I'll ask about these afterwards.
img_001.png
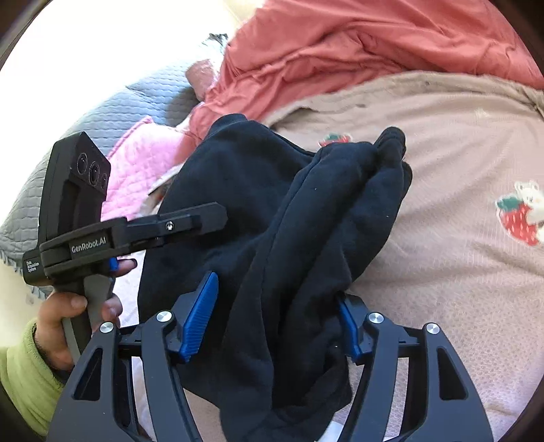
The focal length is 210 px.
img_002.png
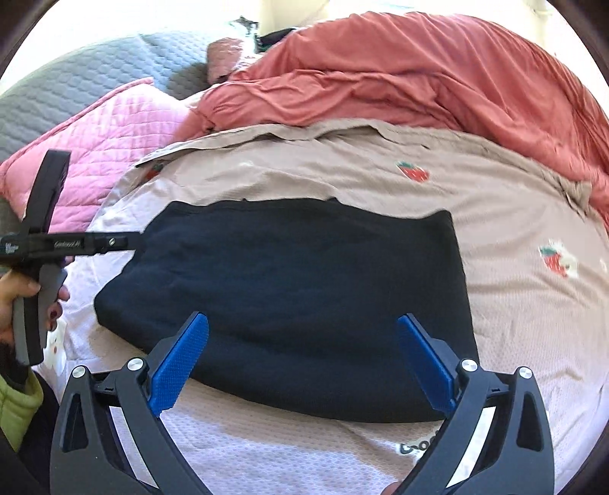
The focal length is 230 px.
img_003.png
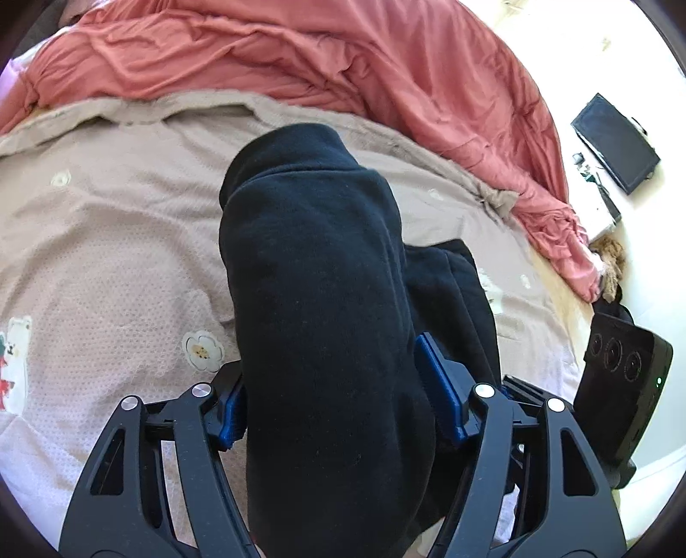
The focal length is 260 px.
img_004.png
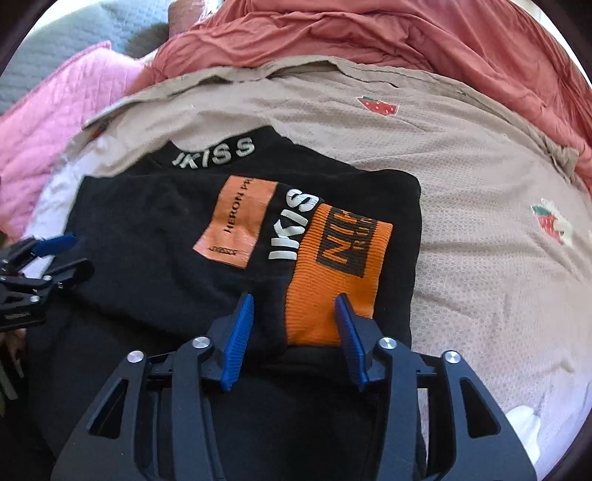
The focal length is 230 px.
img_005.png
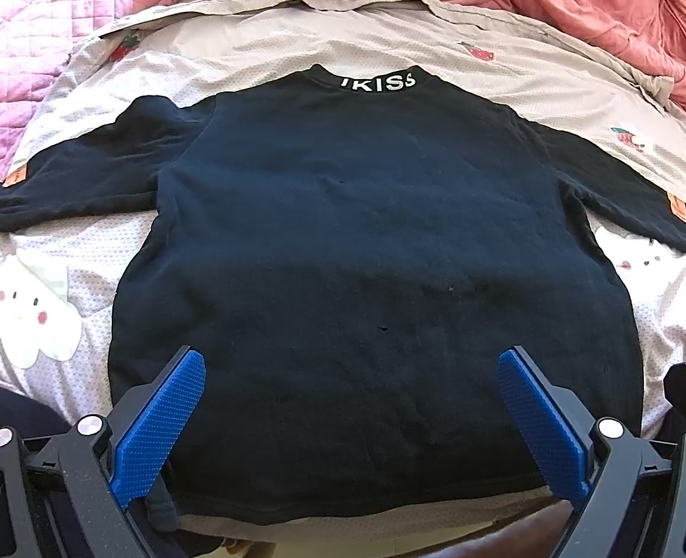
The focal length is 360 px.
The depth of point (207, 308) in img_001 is 9 cm.
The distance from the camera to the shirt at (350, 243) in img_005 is 27 cm.
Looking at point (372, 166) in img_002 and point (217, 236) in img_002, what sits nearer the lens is point (217, 236) in img_002.
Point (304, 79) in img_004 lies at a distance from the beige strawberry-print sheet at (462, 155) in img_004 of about 29 cm.
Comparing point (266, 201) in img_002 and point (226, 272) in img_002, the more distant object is point (266, 201) in img_002.
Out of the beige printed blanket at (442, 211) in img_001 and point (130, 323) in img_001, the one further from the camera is point (130, 323) in img_001.
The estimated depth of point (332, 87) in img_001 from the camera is 40 cm.
